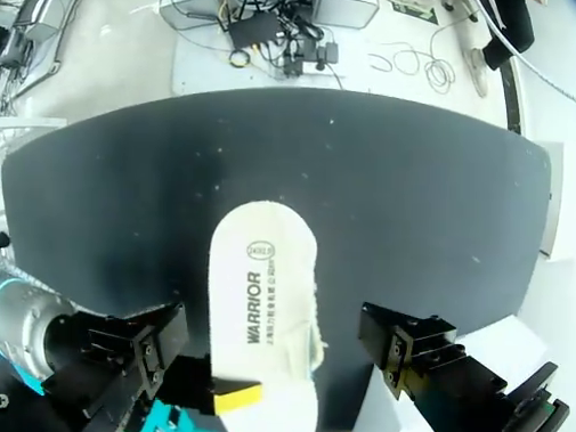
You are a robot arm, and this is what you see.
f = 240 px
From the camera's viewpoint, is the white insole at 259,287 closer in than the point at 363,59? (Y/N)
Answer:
Y.
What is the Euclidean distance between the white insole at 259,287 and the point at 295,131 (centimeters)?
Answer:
Around 17.1 cm.
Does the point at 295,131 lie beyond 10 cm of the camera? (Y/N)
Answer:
Y.
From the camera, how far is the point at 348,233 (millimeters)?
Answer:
Around 273 mm.
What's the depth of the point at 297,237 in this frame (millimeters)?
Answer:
Around 146 mm.
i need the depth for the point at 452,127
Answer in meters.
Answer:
Around 0.247 m.
